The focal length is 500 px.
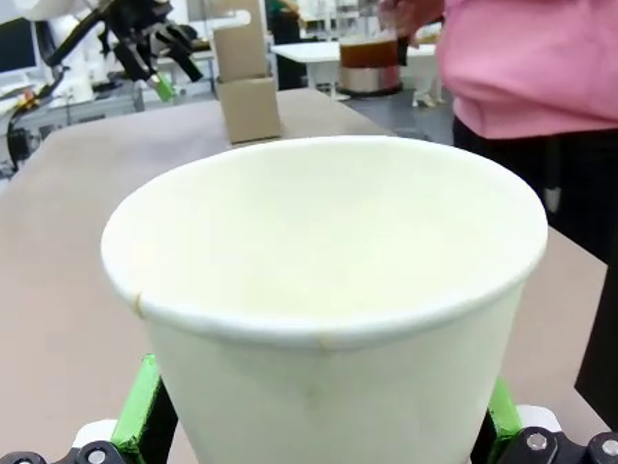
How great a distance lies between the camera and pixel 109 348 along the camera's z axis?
317mm

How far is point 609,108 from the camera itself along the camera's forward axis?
461 millimetres

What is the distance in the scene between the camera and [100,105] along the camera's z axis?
2138 millimetres

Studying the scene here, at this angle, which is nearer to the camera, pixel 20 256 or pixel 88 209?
pixel 20 256

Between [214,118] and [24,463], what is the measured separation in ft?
2.935

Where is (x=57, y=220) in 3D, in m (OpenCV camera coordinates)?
(-0.291, -0.014, 0.532)

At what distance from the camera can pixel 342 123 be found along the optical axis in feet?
2.671

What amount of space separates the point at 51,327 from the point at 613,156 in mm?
583

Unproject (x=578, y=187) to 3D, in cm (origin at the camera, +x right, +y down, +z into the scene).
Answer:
(31.9, -5.2, 53.3)

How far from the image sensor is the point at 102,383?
28.6 cm

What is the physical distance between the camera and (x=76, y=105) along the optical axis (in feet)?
6.861

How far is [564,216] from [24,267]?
604 millimetres

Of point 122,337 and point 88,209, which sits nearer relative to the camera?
point 122,337

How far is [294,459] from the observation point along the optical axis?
0.076 metres

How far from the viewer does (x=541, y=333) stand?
0.300 meters

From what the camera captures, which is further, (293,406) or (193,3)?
(193,3)

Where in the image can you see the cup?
(329, 305)

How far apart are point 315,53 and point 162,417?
78.48 inches
